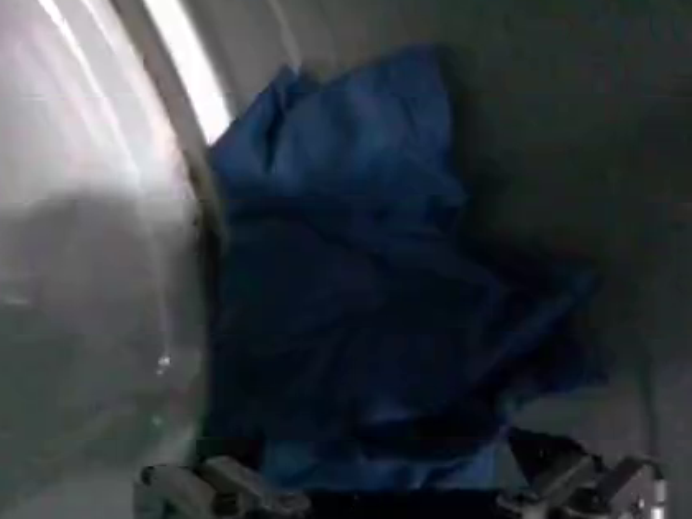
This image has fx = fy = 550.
**What's the distance between the spot at pixel (687, 450) and the spot at pixel (422, 89)?
a: 3.4 cm
b: 20.0 cm
c: 6.1 cm
d: 11.1 cm**
b

**What's the depth of the spot at pixel (417, 106) in this frame?
a: 107.6 cm
b: 24.6 cm
c: 40.2 cm
d: 65.8 cm**
b

**How far apart are the spot at pixel (430, 234) and the spot at pixel (386, 121) in real space, point to point?
a: 3.7 cm
b: 8.6 cm
c: 13.1 cm
d: 5.7 cm**
d

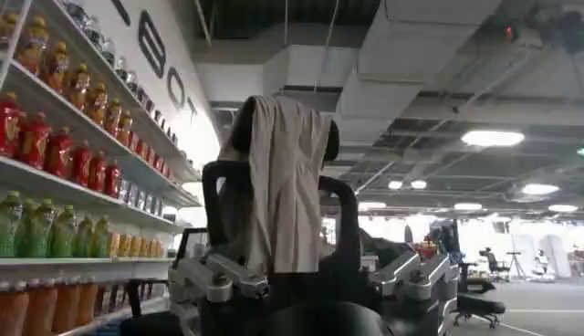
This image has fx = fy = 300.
**What's the distance between the spot at pixel (210, 207) and the chair at (347, 219)?
a: 34.4 cm
b: 118.4 cm
c: 63.8 cm
d: 18.5 cm**
a

**What's the depth of the chair at (347, 219) in this frame?
a: 39.4 cm
b: 73.7 cm**
b

